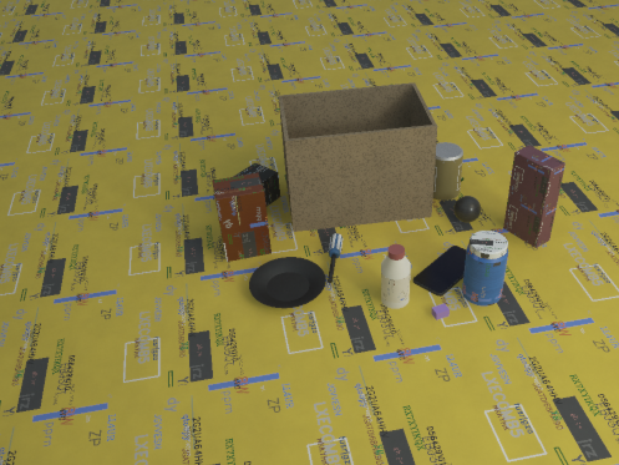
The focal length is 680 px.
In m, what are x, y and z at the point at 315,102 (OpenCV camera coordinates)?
(0.015, -0.282, 1.483)

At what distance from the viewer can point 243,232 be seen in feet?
4.412

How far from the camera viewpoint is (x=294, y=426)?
1.049m

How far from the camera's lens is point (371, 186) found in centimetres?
139.6

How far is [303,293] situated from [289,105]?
439mm

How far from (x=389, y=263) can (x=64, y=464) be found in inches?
24.16

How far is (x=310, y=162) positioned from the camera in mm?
1348

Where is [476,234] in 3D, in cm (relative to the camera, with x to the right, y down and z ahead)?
(29.7, 0.4, 119.7)

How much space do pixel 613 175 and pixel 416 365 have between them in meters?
0.754

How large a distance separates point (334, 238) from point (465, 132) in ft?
1.863

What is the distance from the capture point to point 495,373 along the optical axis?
1.108 metres

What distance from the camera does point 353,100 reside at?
148.8 cm

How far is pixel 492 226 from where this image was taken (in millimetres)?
1422

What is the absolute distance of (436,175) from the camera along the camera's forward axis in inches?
57.86

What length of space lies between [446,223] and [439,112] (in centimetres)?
50.0

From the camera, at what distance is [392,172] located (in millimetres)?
1381

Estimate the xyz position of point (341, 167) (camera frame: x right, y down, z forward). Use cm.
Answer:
(6.6, -13.0, 136.2)

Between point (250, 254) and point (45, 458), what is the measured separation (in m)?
0.538
